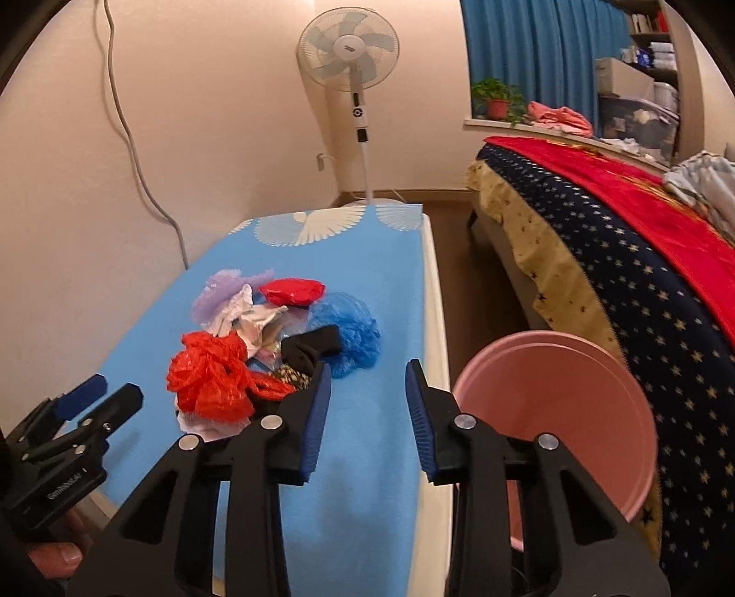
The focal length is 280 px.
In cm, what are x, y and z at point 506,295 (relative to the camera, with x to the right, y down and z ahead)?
(48.0, -2.1, 89.0)

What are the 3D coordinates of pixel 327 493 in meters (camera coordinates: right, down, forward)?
(-0.030, 0.148, 0.180)

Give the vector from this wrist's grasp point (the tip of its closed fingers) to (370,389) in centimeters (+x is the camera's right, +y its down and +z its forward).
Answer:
(0.3, 4.6, 12.7)

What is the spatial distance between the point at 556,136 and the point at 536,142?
0.778 meters

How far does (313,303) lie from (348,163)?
1402mm

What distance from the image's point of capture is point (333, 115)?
130.1 cm

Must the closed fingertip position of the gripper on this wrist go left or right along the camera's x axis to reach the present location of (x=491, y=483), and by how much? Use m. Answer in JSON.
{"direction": "right", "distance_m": 0.029}

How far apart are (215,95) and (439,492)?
32.44 inches

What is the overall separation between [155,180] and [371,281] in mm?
436

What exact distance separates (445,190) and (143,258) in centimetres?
152.7

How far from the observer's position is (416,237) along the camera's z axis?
1.538ft

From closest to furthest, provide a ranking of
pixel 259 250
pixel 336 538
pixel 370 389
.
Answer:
pixel 336 538
pixel 370 389
pixel 259 250

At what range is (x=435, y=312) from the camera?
13.04 inches

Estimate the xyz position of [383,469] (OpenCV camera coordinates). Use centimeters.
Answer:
(1.3, 13.0, 19.2)

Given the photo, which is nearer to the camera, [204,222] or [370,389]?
[370,389]

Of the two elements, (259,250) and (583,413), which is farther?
(259,250)

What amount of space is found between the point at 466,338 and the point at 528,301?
250 millimetres

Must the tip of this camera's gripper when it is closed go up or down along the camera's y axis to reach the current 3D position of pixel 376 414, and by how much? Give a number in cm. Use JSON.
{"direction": "down", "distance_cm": 6.3}

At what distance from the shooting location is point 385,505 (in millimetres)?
167

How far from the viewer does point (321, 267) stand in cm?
44.6

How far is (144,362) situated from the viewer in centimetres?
30.3

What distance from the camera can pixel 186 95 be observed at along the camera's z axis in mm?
382

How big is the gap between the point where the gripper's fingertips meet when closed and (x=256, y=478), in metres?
0.080

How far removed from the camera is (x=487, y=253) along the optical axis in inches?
43.72

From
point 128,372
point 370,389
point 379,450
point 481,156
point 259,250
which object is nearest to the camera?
point 379,450

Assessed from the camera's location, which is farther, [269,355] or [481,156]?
[481,156]

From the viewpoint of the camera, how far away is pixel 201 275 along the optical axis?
0.466m
